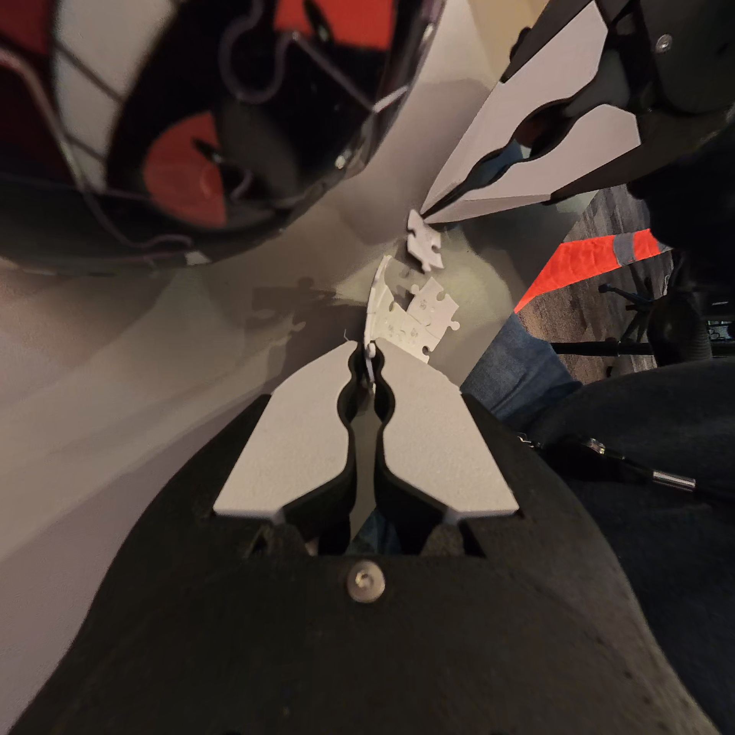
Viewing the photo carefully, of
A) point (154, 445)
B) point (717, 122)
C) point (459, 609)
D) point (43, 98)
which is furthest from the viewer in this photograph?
point (717, 122)

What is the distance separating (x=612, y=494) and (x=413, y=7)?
24.3 centimetres

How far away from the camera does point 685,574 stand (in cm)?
15.3

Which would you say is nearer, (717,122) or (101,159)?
(101,159)

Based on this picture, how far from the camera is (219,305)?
122mm

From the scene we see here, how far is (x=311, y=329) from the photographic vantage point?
0.144 meters

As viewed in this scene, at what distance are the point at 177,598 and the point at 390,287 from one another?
153mm

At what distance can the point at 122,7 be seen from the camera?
22 mm

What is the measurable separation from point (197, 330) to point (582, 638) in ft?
0.430

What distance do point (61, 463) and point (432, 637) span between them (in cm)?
11.6

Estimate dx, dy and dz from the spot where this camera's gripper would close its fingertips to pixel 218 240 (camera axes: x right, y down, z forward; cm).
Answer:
(-2.5, -1.0, -9.2)

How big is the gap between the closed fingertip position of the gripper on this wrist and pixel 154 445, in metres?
0.091

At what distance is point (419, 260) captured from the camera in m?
0.184

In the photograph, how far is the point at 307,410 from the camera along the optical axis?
3.48 inches

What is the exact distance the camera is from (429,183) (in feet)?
0.617

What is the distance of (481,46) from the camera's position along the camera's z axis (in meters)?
0.215

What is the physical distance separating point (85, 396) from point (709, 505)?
11.30 inches

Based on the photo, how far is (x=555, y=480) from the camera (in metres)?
0.069

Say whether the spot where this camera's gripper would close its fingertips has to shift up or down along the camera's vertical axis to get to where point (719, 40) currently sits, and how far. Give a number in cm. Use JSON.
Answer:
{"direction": "up", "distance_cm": 12.2}

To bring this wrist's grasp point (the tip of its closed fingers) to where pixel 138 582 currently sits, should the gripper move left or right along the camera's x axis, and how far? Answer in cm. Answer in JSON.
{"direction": "left", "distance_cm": 3.9}

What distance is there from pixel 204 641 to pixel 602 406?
0.918 ft

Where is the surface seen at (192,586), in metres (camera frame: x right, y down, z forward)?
(-0.028, 0.034, 0.049)

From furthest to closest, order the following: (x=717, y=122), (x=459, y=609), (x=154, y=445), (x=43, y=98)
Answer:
1. (x=717, y=122)
2. (x=154, y=445)
3. (x=459, y=609)
4. (x=43, y=98)

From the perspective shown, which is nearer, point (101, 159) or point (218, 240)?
point (101, 159)

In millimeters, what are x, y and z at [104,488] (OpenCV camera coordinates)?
(-87, 40, 101)

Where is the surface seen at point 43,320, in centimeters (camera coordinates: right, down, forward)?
(-9.7, -1.4, 9.2)
